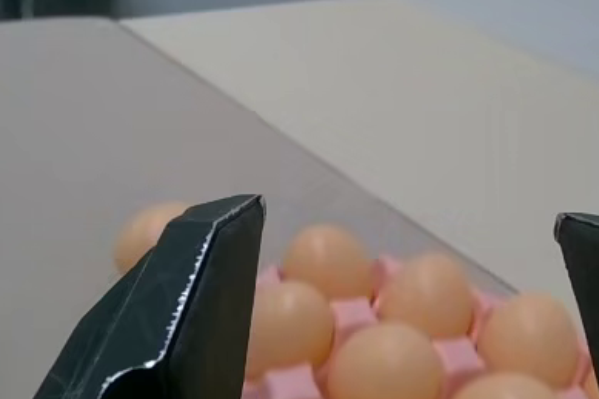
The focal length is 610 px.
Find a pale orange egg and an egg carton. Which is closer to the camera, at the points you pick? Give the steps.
Pale orange egg: pixel (428, 296), depth: about 25.2 cm
Egg carton: pixel (284, 393), depth: about 21.1 cm
Comparison: 21.1 < 25.2
Closer to the camera: egg carton
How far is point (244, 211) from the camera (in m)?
0.087
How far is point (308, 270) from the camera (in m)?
0.265
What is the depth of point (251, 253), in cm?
9.0
